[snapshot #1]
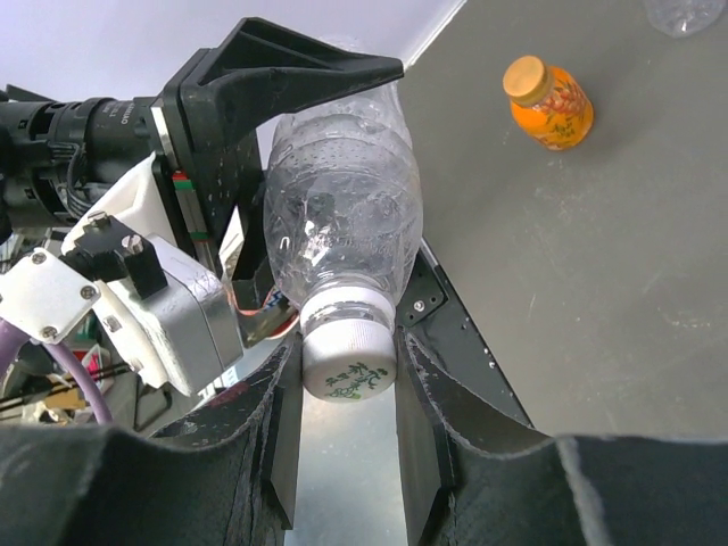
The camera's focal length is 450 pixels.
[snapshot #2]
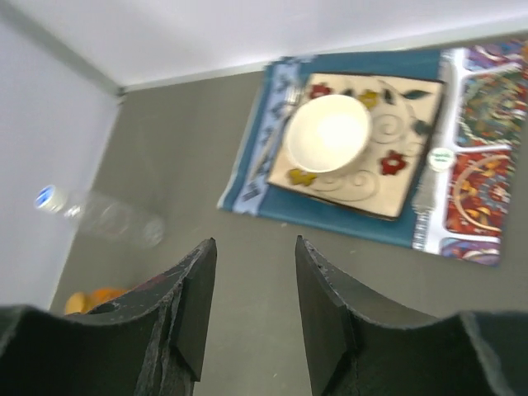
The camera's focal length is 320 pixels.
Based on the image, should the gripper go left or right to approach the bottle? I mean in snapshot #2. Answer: Left
